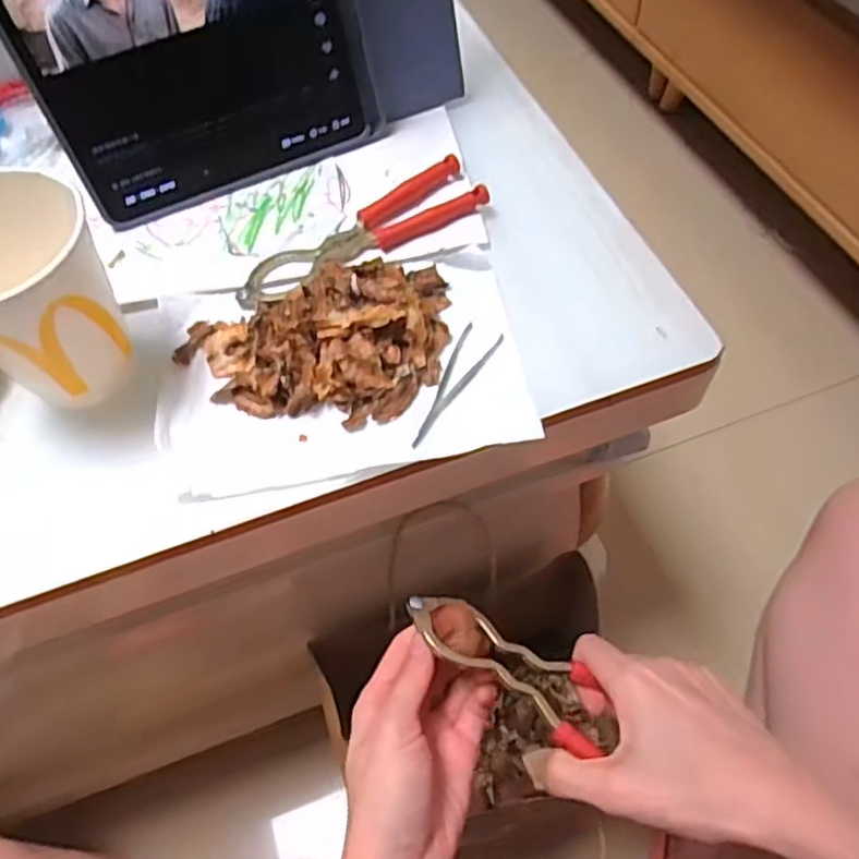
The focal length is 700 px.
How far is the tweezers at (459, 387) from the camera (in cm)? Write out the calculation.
Edges: (502, 333), (412, 448)
Actual span across the view ≈ 7.5 cm
Span in pixels = sqrt((502 - 412)^2 + (448 - 333)^2) = 146 px
Distance from the camera = focal length * actual span / span in pixels = 700 * 7.5 / 146 = 36.0 cm
